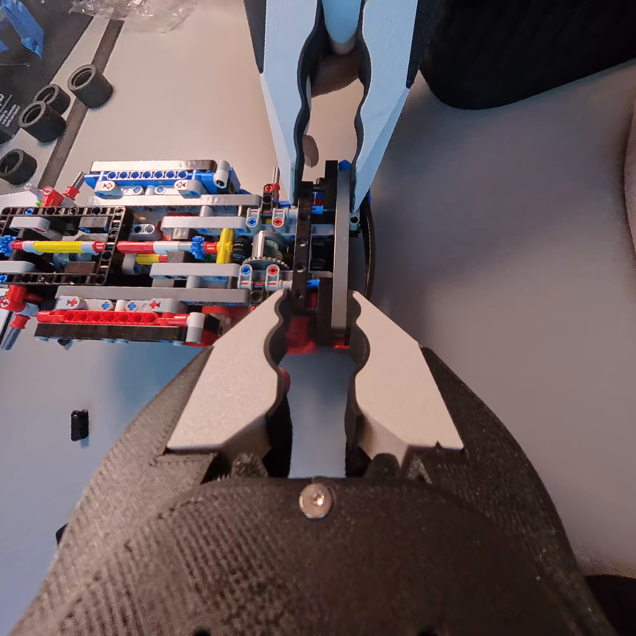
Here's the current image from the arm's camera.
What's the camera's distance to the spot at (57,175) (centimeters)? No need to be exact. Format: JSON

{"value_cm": 32}

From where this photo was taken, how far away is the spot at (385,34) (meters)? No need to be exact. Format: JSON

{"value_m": 0.13}

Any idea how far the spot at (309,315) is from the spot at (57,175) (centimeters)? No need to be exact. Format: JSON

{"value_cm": 39}

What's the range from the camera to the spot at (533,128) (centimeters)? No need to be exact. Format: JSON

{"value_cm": 20}

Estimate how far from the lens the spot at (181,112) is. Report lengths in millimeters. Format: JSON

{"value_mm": 302}

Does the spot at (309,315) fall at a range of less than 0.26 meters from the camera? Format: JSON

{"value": true}

